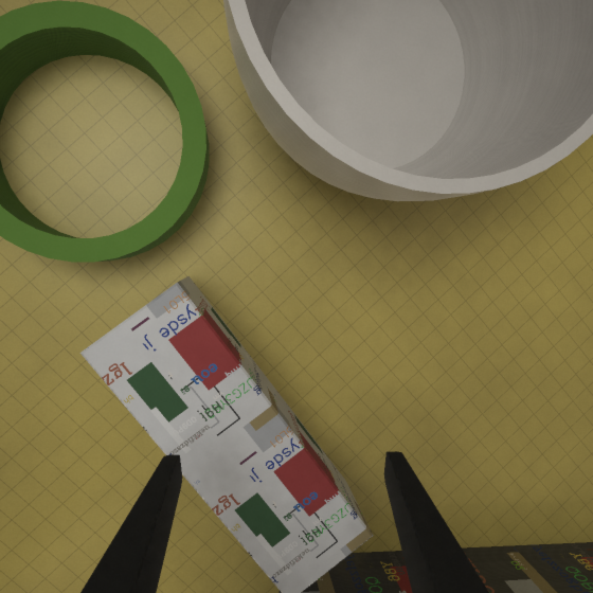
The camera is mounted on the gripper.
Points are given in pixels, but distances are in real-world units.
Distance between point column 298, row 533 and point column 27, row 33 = 21 cm
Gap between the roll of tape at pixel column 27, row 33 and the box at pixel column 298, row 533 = 2 cm
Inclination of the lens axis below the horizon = 80 degrees
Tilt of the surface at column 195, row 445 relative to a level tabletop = 0 degrees
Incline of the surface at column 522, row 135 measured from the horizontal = 83 degrees
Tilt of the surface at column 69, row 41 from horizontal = 90 degrees
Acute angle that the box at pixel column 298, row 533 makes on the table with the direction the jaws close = 54 degrees
